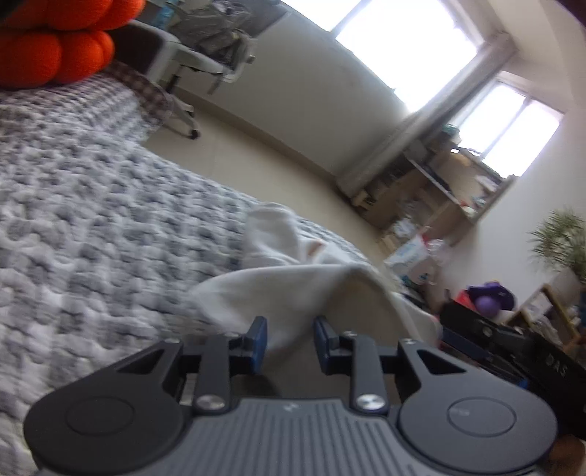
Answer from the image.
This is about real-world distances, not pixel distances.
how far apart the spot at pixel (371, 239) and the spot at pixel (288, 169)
around 0.86 m
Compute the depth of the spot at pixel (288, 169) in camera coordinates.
around 2.06 m
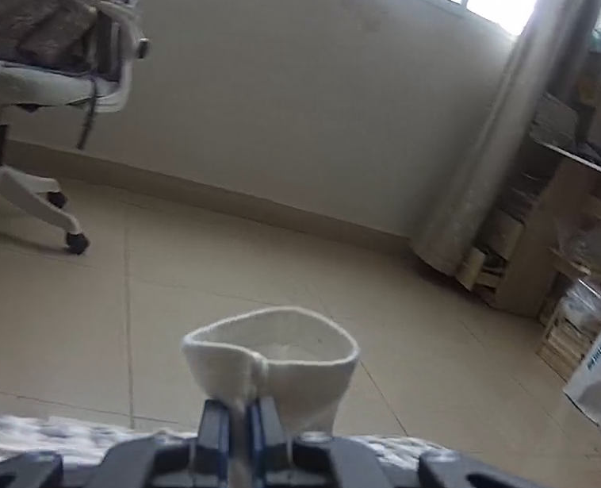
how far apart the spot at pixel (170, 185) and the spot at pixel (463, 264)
around 1.21 m
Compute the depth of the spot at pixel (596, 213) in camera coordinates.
around 2.23 m
